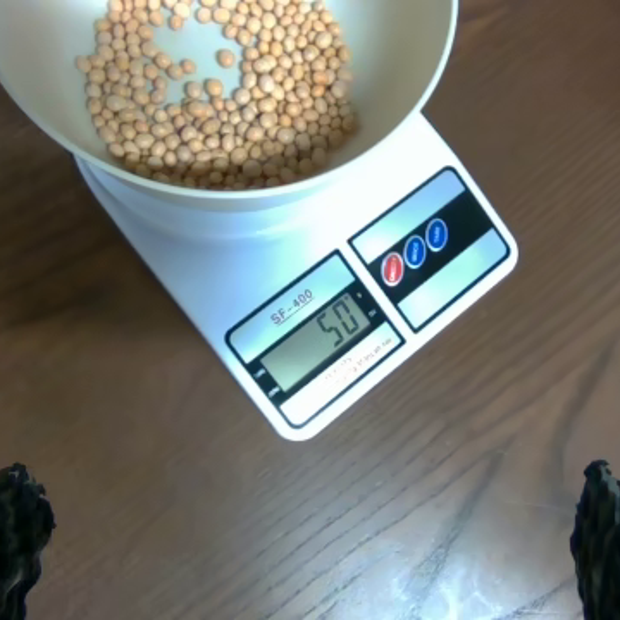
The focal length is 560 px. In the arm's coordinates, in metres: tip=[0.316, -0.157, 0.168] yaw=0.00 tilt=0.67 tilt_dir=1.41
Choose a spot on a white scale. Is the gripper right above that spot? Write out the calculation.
White scale: at (321, 283)
Where the gripper would land: (266, 454)
Offset right in the image ≈ 0.022 m
Offset up in the image ≈ 0.079 m
Image right, in the arm's axes = (cos(yaw), sin(yaw)) = (cos(0.00), sin(0.00)) = (1.000, 0.000)
Image up, in the arm's axes = (-sin(yaw), cos(yaw)) = (0.000, 1.000)
Move = offset right · image right + offset up · image up = 0.022 · (1.000, 0.000) + 0.079 · (0.000, 1.000) = (0.022, 0.079) m
Goal = tip + move = (0.316, -0.157) + (0.022, 0.079) = (0.338, -0.078) m
Distance to move = √(0.022² + 0.079²) = 0.082 m
Lined up (within 0.02 m)? 0.082 ≥ 0.02, so no
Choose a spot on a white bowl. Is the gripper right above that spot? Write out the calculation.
White bowl: at (33, 33)
Where the gripper would land: (266, 454)
Offset right in the image ≈ -0.095 m
Offset up in the image ≈ 0.156 m
Image right, in the arm's axes = (cos(yaw), sin(yaw)) = (cos(0.00), sin(0.00)) = (1.000, 0.000)
Image up, in the arm's axes = (-sin(yaw), cos(yaw)) = (0.000, 1.000)
Move = offset right · image right + offset up · image up = -0.095 · (1.000, 0.000) + 0.156 · (0.000, 1.000) = (-0.095, 0.156) m
Goal = tip + move = (0.316, -0.157) + (-0.095, 0.156) = (0.221, -0.001) m
Distance to move = √((-0.095)² + 0.156²) = 0.183 m
Lined up (within 0.02 m)? 0.183 ≥ 0.02, so no
